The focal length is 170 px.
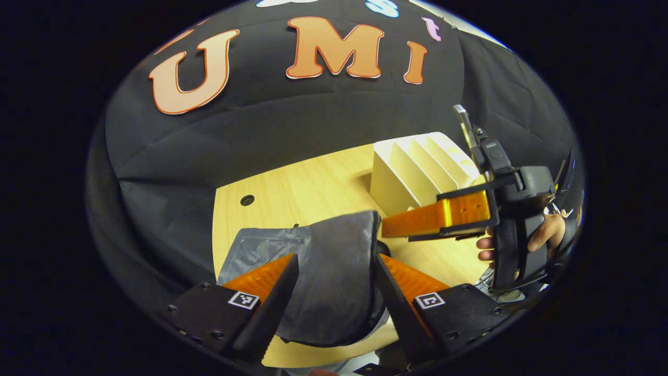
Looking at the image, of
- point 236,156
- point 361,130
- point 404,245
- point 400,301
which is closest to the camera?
point 400,301

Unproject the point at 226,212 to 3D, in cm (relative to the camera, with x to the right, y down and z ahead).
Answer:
(-36.5, 8.1, 48.4)

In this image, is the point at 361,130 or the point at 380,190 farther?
the point at 361,130

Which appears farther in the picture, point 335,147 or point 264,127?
point 335,147

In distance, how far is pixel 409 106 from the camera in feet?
2.105

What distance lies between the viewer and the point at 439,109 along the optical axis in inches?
27.00

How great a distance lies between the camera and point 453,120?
72.6 cm

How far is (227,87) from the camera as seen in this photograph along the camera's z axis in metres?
0.319

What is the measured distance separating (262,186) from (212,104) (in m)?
0.380

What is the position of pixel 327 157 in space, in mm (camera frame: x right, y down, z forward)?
(-23, -170, 709)

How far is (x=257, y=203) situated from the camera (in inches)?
20.37

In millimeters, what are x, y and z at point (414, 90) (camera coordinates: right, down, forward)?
(378, -534, 565)

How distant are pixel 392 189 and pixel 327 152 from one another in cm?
41.1

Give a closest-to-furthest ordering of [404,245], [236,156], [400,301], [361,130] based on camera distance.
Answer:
[400,301], [404,245], [236,156], [361,130]

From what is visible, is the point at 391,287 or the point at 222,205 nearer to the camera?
the point at 391,287

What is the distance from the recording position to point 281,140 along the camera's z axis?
0.571m

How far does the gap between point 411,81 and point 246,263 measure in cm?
96.6

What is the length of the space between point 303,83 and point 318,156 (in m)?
0.365

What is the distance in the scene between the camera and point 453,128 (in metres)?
0.764

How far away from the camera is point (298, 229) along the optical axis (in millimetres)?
415

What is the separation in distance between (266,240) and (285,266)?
0.301m

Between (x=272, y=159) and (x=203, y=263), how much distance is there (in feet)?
2.065

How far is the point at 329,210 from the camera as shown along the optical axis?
0.495 metres
